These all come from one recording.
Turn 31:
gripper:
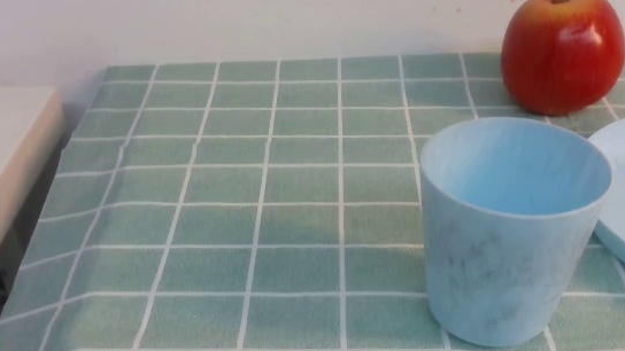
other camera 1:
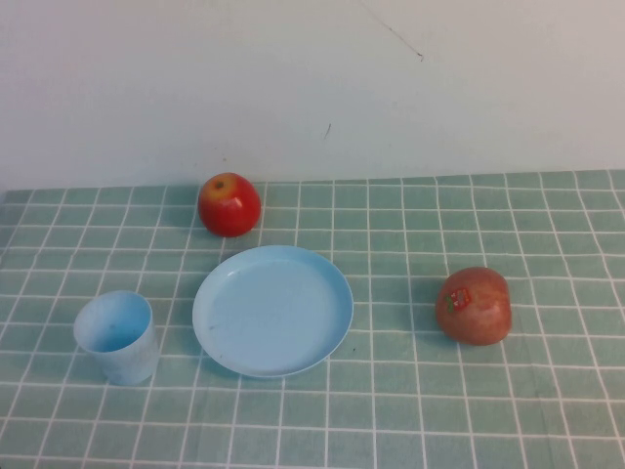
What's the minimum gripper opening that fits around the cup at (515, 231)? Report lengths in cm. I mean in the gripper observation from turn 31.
7.0
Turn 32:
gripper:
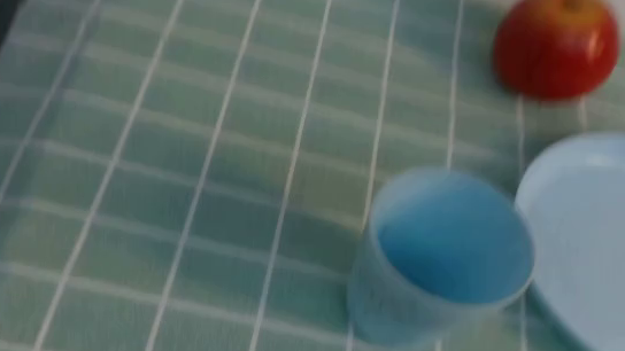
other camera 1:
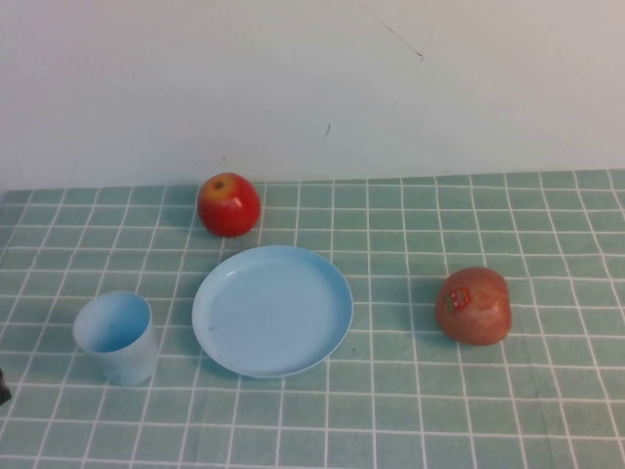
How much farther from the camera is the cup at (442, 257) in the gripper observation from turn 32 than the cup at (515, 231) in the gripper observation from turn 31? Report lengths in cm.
10.0
